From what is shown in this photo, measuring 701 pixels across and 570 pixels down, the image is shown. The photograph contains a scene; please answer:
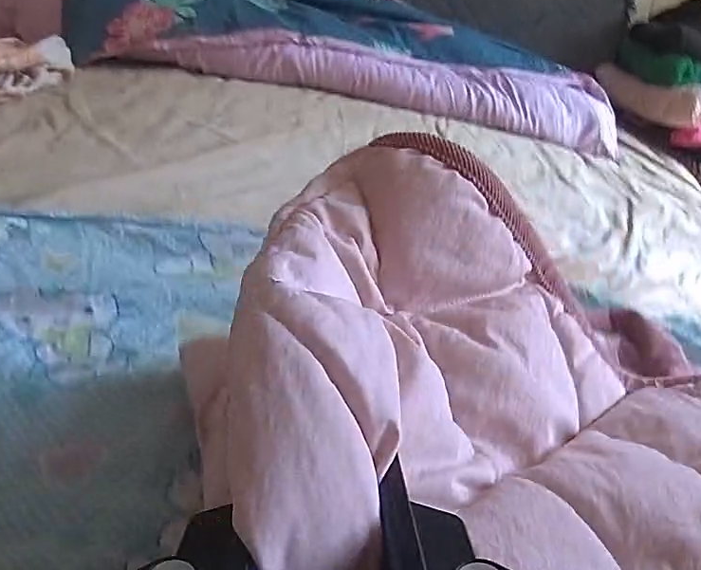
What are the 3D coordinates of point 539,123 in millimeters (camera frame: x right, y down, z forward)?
(397, -342, 1160)

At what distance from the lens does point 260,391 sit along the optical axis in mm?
108

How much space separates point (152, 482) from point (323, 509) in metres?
0.221

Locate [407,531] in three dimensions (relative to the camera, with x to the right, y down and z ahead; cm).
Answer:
(0.9, 3.9, 8.7)

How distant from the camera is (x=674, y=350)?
1.419 feet

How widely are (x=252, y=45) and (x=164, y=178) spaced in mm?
546

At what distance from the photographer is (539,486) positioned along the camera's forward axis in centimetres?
18.5

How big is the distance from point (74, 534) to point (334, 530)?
212mm

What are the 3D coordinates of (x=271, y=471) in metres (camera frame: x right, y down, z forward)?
(-0.013, 0.031, 0.094)

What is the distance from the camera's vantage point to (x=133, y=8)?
3.332ft

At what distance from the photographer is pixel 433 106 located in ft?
3.669

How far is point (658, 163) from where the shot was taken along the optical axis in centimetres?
128.1

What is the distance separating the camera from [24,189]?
533 millimetres

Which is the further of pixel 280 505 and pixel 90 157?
pixel 90 157

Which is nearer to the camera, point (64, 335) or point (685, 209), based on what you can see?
point (64, 335)

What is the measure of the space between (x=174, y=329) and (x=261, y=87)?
2.542ft

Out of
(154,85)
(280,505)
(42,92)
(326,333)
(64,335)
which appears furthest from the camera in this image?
(154,85)

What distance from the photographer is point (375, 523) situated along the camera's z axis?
93mm

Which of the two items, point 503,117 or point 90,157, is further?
point 503,117

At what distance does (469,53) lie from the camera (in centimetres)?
120.0

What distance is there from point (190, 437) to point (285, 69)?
2.950 feet

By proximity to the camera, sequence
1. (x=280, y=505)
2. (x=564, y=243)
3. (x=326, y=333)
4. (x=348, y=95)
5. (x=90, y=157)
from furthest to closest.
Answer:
(x=348, y=95) → (x=564, y=243) → (x=90, y=157) → (x=326, y=333) → (x=280, y=505)
